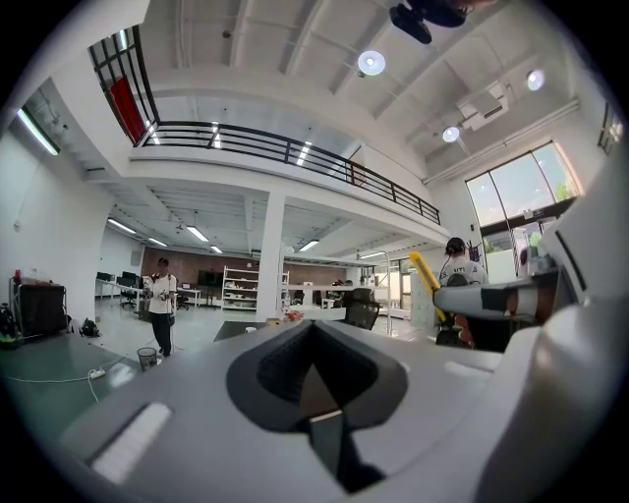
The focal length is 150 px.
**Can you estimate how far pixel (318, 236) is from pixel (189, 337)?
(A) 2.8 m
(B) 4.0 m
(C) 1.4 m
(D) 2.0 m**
(B) 4.0 m

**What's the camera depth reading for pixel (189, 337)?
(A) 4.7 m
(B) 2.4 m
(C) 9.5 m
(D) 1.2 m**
(B) 2.4 m

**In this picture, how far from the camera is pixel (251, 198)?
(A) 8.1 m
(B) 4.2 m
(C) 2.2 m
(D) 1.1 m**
(C) 2.2 m

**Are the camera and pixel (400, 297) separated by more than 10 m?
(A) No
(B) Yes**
(A) No

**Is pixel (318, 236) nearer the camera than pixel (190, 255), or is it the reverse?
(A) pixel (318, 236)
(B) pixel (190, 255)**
(A) pixel (318, 236)

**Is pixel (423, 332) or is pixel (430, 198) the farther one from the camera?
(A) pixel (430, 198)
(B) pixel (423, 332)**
(A) pixel (430, 198)

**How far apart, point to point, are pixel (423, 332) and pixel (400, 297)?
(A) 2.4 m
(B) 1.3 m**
(A) 2.4 m

